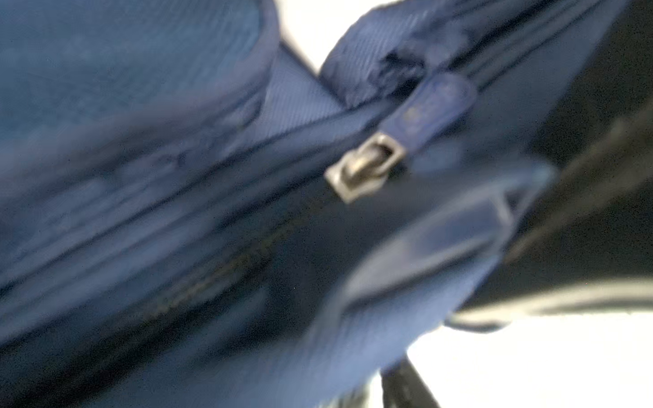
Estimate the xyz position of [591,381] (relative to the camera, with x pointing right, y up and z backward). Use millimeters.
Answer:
(98, -61, -121)

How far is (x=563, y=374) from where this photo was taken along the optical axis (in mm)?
120

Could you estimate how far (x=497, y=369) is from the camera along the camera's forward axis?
0.381 feet

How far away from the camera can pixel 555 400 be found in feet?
0.38

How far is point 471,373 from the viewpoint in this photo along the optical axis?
0.374 ft

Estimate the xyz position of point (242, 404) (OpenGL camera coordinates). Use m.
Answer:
(-0.016, -0.035, -0.060)

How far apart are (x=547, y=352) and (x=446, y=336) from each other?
0.133ft

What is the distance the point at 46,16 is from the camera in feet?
0.17

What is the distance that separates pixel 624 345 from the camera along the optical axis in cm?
12.8

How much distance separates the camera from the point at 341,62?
7.5cm

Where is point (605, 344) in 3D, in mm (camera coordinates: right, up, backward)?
(109, -51, -127)

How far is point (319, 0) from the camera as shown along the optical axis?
7.6 cm

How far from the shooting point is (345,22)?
76mm

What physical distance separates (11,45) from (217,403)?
71 millimetres
